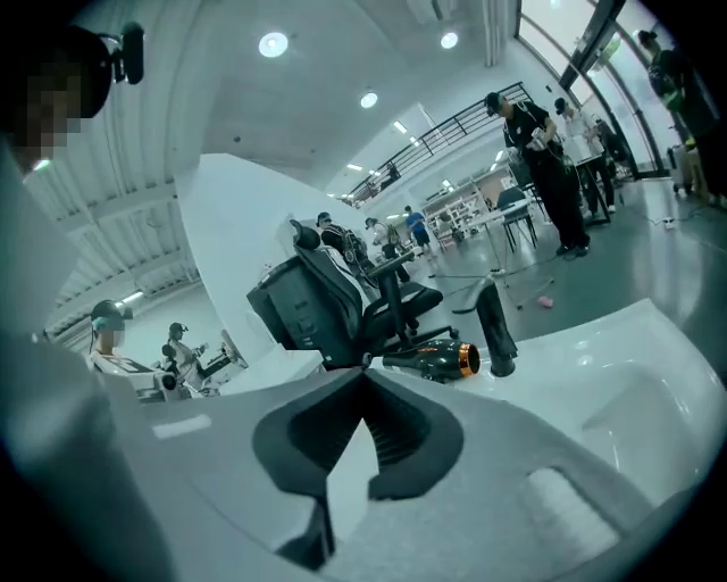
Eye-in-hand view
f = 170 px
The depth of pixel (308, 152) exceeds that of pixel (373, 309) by 3.60 m.
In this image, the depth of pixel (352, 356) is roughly 1.19 m.
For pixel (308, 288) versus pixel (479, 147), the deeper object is pixel (479, 147).
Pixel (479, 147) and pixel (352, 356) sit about 5.64 m from each other.
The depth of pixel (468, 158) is 3.69 m.
